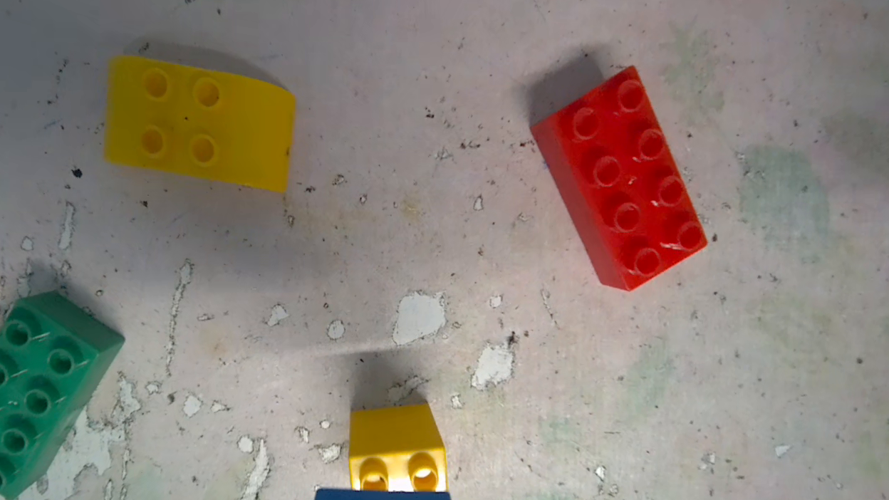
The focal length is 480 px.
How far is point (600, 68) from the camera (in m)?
0.175
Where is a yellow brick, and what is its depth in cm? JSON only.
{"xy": [199, 123], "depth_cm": 15.6}
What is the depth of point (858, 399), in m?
0.197
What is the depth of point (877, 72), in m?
0.178
